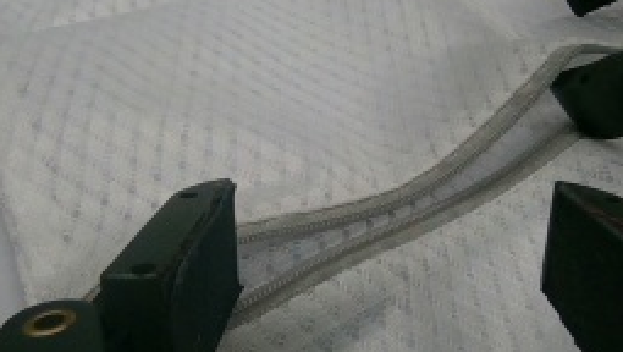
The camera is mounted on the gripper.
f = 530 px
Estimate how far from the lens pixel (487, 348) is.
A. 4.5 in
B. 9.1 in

A

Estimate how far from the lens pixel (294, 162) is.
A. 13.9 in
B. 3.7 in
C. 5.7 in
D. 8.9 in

C

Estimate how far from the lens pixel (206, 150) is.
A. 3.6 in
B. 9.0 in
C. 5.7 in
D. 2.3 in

C

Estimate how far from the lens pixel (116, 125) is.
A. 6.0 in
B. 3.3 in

A

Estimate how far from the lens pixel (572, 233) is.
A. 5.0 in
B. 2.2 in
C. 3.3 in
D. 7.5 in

C

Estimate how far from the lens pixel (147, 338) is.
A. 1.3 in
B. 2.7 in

B

